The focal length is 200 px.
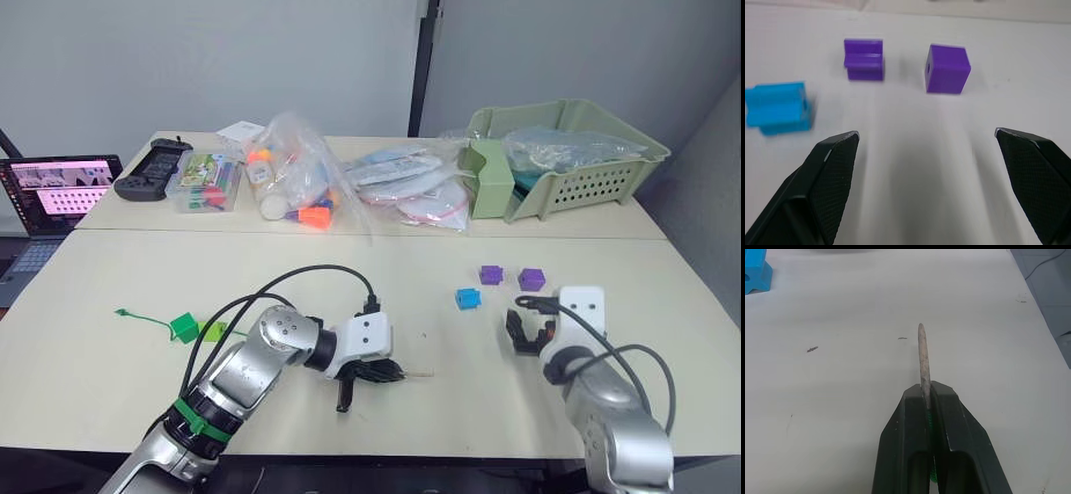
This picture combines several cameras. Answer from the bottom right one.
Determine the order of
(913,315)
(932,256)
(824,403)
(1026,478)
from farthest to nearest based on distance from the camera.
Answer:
(932,256)
(913,315)
(824,403)
(1026,478)

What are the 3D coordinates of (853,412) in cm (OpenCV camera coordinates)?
(-3.0, 2.3, 11.1)

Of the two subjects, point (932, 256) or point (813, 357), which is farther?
point (932, 256)

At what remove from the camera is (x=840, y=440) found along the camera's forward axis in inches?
4.09

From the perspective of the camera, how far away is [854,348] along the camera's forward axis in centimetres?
13.2

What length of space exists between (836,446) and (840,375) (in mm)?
41

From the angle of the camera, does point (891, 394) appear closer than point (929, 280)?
Yes

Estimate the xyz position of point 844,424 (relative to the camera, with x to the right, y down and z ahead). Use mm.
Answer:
(-34, 29, 108)

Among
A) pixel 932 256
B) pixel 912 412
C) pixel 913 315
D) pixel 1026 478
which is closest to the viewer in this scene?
pixel 912 412

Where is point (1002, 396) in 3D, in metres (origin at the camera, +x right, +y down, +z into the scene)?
(0.053, 0.014, 0.113)

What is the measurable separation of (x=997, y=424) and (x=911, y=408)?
0.194 feet

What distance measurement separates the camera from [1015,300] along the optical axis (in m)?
0.150

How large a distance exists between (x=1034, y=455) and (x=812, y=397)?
12.2 centimetres

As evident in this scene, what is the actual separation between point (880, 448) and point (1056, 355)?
125 millimetres

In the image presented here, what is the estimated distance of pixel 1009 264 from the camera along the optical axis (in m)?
0.172

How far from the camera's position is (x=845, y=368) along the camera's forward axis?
0.410 ft

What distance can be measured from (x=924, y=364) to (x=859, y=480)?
0.210 feet

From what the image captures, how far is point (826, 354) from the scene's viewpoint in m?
0.131

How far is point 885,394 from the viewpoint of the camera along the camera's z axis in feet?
0.377

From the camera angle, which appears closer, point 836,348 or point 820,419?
point 820,419

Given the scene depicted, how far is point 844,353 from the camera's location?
0.429 ft

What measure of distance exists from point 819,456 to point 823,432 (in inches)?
0.48

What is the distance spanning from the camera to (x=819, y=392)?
118mm
